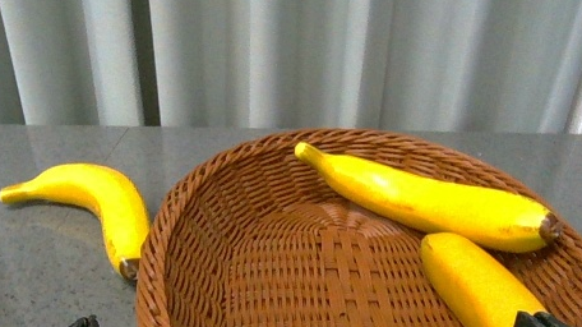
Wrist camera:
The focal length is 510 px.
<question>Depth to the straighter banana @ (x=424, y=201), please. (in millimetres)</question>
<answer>367 millimetres</answer>
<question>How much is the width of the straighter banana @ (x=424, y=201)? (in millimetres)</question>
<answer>40 millimetres</answer>
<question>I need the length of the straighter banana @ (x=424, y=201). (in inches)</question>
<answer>7.0 inches</answer>
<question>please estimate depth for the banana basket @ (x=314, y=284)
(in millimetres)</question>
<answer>347 millimetres</answer>
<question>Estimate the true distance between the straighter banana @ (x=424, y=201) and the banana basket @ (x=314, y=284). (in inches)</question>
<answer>4.0 inches</answer>
